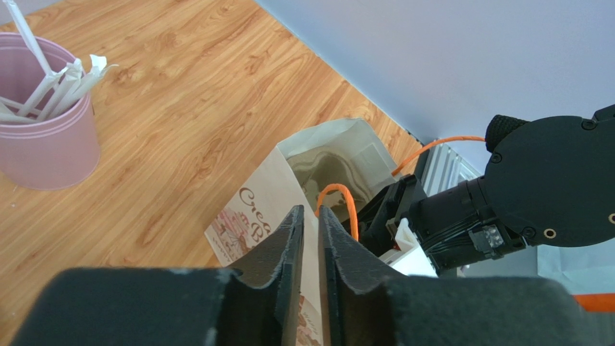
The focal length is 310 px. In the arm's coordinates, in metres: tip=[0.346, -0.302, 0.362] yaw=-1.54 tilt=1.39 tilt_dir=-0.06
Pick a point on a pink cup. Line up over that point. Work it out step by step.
Pink cup: pixel (50, 149)
Spot straight below the gripper: (200, 297)
Gap right in the picture ≈ -0.188 m
Gap up in the picture ≈ 0.118 m
Picture right, in the arm's axes = (cos(yaw), sin(yaw)) = (cos(-1.54), sin(-1.54)) = (0.031, -1.000)
Picture up, in the arm's axes = (-sin(yaw), cos(yaw)) = (1.000, 0.031)
Move = gap right * picture right + gap up * picture up = -0.188 * (0.031, -1.000) + 0.118 * (1.000, 0.031) = (0.112, 0.192) m
Target = tip + move = (0.346, -0.302) + (0.112, 0.192) = (0.458, -0.110) m
Length of the move = sqrt(0.112^2 + 0.192^2) = 0.222 m
Lined up already (within 0.02 m)? 0.222 >= 0.02, so no
